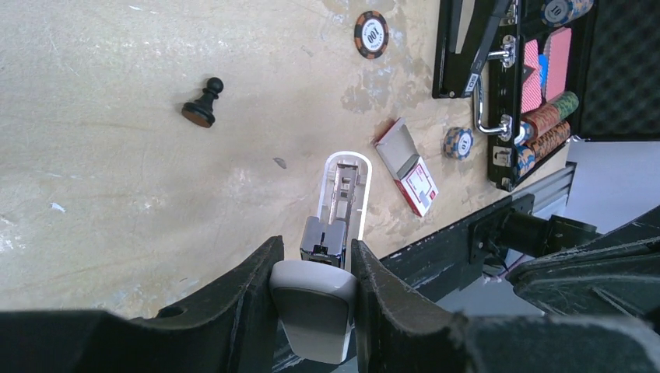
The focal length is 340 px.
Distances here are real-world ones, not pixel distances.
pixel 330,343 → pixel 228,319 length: 7.9 cm
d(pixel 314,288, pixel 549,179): 70.1 cm
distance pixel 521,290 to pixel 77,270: 25.7 cm
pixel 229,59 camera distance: 22.9 cm
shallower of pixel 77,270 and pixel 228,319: pixel 228,319
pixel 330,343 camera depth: 13.7 cm
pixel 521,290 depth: 16.5 cm
